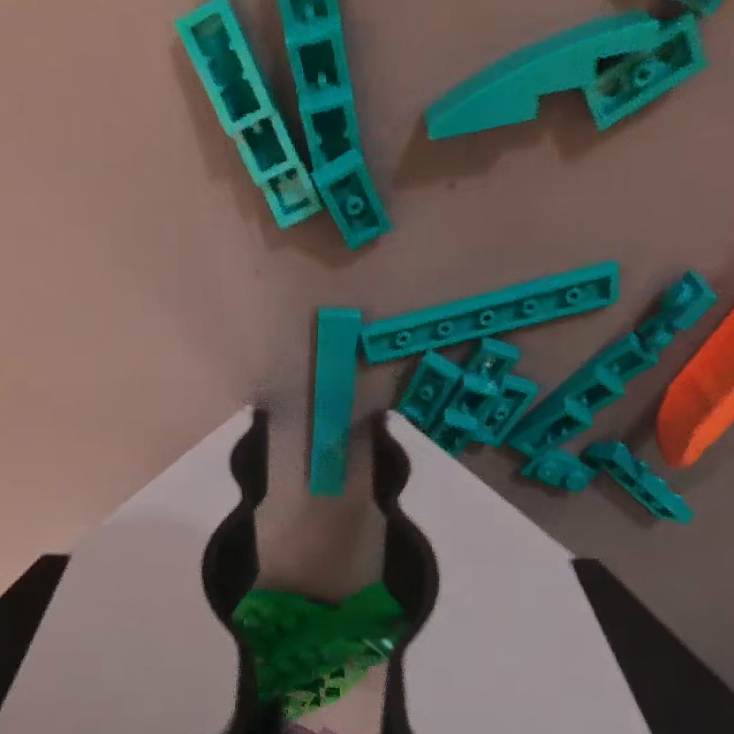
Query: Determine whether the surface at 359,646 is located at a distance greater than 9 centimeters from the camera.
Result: yes
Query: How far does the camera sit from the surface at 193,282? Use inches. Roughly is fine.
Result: 5 inches
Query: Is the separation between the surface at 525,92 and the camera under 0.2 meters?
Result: yes
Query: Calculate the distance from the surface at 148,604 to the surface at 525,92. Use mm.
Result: 89 millimeters
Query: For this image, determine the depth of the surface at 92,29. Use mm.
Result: 112 millimeters
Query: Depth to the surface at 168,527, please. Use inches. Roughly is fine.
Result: 4 inches
